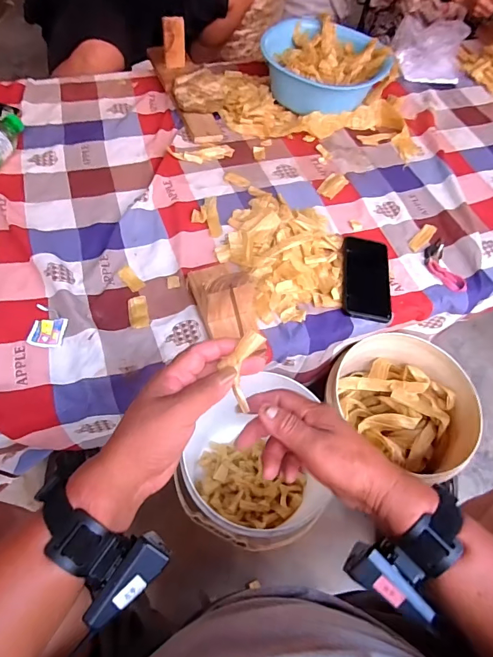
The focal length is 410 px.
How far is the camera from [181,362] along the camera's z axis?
0.359 metres

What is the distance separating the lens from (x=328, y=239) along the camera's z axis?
69.9cm

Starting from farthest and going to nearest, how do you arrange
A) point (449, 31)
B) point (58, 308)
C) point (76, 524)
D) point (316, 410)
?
point (449, 31)
point (58, 308)
point (316, 410)
point (76, 524)

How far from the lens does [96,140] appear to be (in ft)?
2.573

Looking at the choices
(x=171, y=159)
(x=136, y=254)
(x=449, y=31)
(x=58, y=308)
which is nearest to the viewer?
(x=58, y=308)

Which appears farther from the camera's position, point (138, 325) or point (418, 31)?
point (418, 31)

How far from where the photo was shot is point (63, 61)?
3.088 feet

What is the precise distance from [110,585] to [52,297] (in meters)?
0.421

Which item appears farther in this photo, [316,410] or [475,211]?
[475,211]

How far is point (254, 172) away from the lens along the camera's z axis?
2.590 ft

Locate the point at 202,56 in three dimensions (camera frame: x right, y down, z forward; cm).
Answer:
(-14.2, -88.3, 131.7)

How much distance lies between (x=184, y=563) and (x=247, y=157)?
0.770m

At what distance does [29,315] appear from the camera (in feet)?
1.920

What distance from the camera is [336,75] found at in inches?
33.62

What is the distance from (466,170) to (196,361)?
76.2 centimetres

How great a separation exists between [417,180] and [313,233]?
0.925 feet

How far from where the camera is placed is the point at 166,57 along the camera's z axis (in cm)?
85.0

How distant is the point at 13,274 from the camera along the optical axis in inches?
24.36

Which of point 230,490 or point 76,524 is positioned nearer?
point 76,524

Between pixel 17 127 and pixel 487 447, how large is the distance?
1.165m

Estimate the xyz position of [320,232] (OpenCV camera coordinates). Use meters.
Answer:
(0.128, -0.166, 0.702)

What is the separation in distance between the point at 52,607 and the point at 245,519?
0.493 m

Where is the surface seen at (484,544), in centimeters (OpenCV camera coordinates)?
(18.1, 16.4, 31.0)
